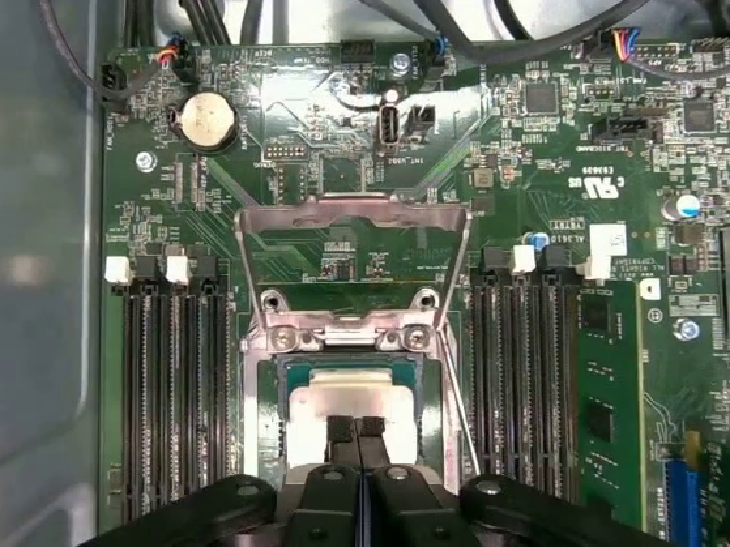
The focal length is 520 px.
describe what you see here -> a black gripper reaches over a green motherboard with an open metal cpu bracket, a silver-topped processor, memory slots on both sides, a round battery and some cables.
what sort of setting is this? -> it's the inside of a metal computer case, with a green circuit board mounted in it.
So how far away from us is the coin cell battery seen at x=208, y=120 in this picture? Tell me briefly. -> I'd say 18.6 centimetres.
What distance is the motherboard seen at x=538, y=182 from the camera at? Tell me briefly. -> Roughly 18.9 centimetres from the viewpoint.
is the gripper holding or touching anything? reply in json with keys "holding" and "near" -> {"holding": null, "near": "silver-topped processor"}
